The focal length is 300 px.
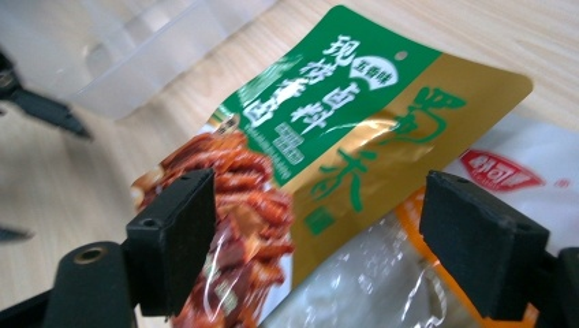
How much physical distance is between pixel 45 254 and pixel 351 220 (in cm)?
25.0

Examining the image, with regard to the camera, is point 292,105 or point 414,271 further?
point 292,105

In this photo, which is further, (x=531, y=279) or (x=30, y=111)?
(x=30, y=111)

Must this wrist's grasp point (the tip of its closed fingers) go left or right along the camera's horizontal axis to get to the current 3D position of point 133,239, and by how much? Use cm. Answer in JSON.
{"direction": "left", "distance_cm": 4.3}

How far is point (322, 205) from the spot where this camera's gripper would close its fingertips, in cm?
5.0

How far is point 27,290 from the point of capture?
229 millimetres

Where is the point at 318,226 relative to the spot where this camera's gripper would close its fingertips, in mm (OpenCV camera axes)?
(6, 25, 40)

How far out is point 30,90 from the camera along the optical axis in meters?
0.177

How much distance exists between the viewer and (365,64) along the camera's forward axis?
209mm

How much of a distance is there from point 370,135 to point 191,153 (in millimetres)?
132

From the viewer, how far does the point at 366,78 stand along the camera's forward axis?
0.666ft

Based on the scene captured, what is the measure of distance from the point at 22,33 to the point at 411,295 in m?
0.360

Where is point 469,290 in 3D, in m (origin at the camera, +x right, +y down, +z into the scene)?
(0.046, 0.032, 0.076)

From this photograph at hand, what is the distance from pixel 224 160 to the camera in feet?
0.682

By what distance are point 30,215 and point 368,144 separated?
0.292 m

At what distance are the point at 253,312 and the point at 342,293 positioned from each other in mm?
44

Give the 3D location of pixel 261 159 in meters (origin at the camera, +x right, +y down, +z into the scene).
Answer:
(-0.018, -0.003, 0.194)

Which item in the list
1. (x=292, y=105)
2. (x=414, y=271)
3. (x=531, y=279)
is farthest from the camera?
(x=292, y=105)

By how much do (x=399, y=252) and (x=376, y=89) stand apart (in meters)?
0.104

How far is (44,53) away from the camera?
0.884 feet

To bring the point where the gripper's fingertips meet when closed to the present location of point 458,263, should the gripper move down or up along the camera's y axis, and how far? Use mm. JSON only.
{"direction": "down", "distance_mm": 20}

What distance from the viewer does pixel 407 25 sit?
0.232 meters

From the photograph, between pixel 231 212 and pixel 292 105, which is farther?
pixel 292 105

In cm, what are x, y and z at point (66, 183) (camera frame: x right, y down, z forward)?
(-19.9, 1.8, 26.3)

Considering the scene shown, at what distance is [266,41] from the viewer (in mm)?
266

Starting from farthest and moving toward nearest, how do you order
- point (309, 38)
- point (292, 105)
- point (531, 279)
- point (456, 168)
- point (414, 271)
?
point (309, 38), point (292, 105), point (456, 168), point (414, 271), point (531, 279)

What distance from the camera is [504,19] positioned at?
0.211 m
